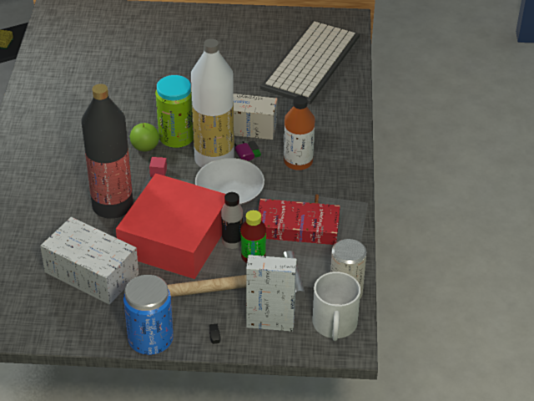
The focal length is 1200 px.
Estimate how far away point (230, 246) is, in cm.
245.6
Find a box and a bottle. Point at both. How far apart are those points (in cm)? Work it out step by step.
Box: pixel (173, 225), depth ≈ 239.8 cm
Bottle: pixel (299, 135), depth ≈ 256.9 cm
Gap in the image plane ≈ 31.7 cm
Depth gap = 256.9 - 239.8 = 17.1 cm
Distance = √(gap in the image plane² + depth gap²) = √(31.7² + 17.1²) = 36.0 cm
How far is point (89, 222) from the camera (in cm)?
251.2
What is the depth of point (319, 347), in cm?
227.1
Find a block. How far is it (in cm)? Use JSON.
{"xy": [158, 166], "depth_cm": 259.3}
